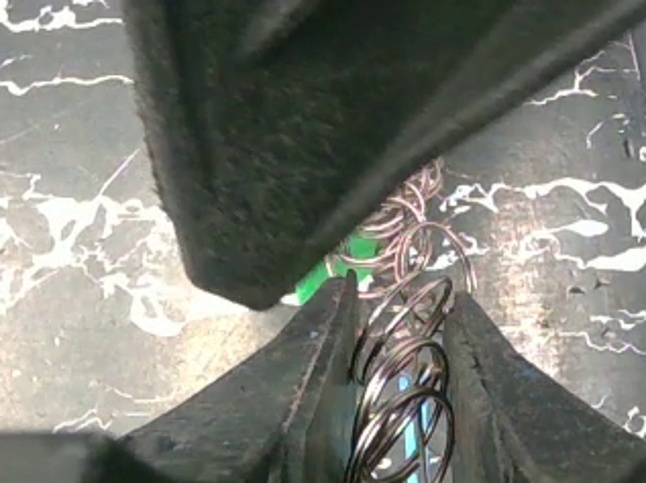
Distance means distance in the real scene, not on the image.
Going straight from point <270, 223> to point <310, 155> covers 10 millimeters.
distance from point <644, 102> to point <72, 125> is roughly 238 millimeters
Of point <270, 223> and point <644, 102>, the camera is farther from point <644, 102>.
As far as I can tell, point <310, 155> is 84 millimeters from the camera.
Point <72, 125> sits 331 millimeters from the camera.
